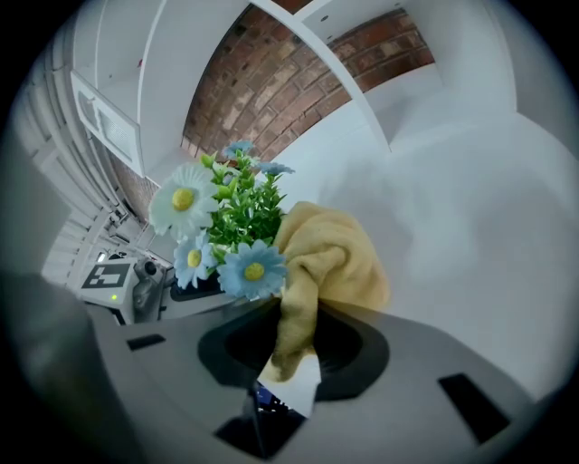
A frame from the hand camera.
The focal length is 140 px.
Need the farther of the spot at pixel column 271, row 117 and the yellow cloth at column 333, row 258 from the camera.
A) the spot at pixel column 271, row 117
B) the yellow cloth at column 333, row 258
Answer:
A)
Kindly provide the distance between the spot at pixel column 344, row 179 and the yellow cloth at column 333, row 258.
A) 186 millimetres
B) 104 millimetres
Answer:
A)
whether the spot at pixel column 290, row 186 is farther from the viewer than the spot at pixel column 412, row 199
A) Yes
B) No
Answer:
A)
Compute the depth of the spot at pixel column 401, row 261 in camera coordinates.
A) 187 millimetres
B) 306 millimetres
C) 114 millimetres
Answer:
C)
What's the distance from my viewpoint to the spot at pixel column 344, row 179?
A) 62 millimetres
B) 235 millimetres
C) 121 millimetres
Answer:
B)
Quick one: depth of the spot at pixel column 399, row 295?
A) 304 millimetres
B) 175 millimetres
C) 528 millimetres
D) 101 millimetres
Answer:
D)
depth from camera for the spot at pixel column 391, row 174
A) 171 millimetres
B) 116 millimetres
Answer:
A)
Straight-line distance, the spot at pixel column 412, row 199 to the spot at pixel column 399, row 295?
A) 278 millimetres
B) 113 millimetres
C) 177 millimetres
D) 72 millimetres
Answer:
B)
